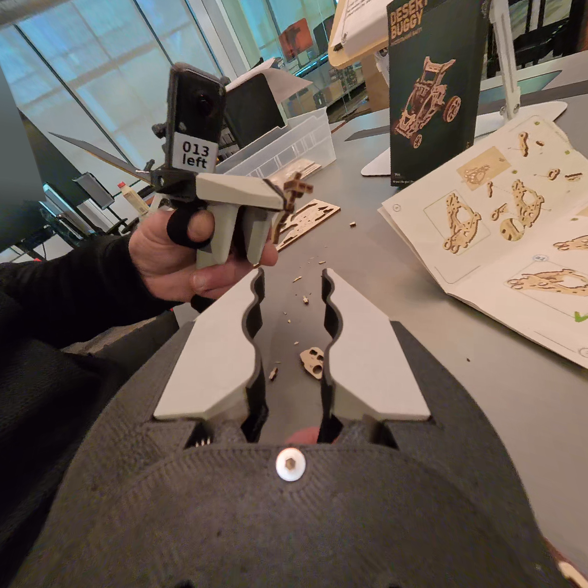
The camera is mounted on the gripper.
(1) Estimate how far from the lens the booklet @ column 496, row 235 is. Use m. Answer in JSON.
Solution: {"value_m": 0.198}
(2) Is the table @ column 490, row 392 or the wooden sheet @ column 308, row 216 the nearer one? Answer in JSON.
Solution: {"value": "table"}
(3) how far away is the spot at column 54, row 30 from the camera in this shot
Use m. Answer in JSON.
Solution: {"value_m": 3.270}
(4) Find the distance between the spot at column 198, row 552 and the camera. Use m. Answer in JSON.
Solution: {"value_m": 0.039}
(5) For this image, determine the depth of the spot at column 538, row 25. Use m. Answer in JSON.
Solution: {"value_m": 1.512}
